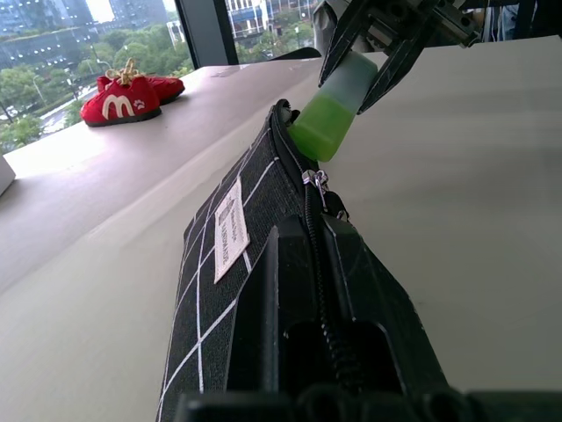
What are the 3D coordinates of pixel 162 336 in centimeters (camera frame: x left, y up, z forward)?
(6.3, -6.5, 18.8)

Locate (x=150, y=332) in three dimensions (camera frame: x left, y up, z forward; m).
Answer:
(0.071, -0.064, 0.192)

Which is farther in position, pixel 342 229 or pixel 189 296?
pixel 189 296

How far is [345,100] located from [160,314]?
0.157 m

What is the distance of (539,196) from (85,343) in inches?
11.70

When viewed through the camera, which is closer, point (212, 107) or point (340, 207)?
point (340, 207)

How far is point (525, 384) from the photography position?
0.138 m

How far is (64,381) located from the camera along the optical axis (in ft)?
0.573

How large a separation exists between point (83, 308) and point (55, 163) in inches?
12.97

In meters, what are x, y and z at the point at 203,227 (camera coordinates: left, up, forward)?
(0.044, -0.006, 0.202)

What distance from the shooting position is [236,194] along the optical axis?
0.572 ft

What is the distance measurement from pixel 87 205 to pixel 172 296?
187 millimetres

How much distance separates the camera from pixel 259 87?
0.606 metres

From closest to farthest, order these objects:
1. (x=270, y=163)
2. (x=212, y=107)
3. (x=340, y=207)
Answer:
(x=340, y=207), (x=270, y=163), (x=212, y=107)

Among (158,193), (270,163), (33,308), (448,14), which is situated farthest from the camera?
(158,193)

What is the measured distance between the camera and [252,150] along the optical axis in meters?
0.176

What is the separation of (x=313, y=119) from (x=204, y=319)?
10.5cm

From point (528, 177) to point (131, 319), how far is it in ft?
0.935

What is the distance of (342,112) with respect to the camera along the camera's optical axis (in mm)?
174

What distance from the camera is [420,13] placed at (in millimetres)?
197

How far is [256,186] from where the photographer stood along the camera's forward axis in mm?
156

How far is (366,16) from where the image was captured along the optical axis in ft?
0.672

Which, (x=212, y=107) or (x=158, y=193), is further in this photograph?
(x=212, y=107)
